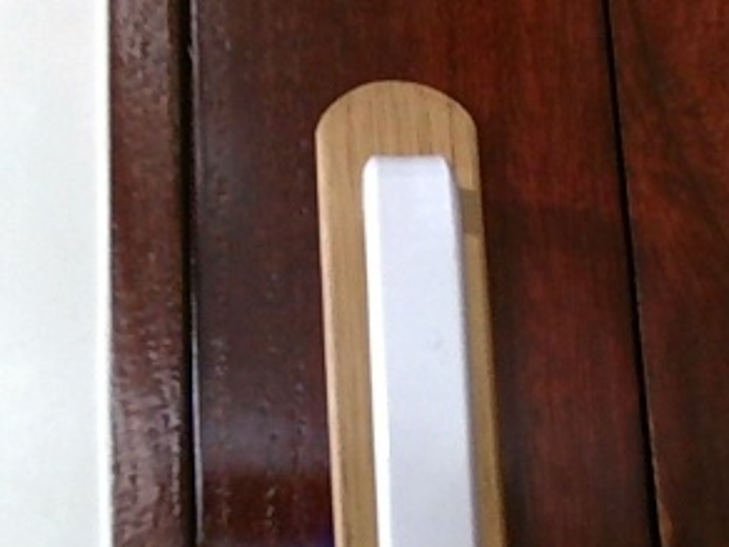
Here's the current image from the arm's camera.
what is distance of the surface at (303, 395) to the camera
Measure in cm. Roughly 16.9 cm.
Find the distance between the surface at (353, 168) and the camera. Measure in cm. Close to 17.4 cm.
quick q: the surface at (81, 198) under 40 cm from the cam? yes
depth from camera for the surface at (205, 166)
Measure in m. I'd estimate 0.178 m.
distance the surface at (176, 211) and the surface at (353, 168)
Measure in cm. About 3.2 cm apart.
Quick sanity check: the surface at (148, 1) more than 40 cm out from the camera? no
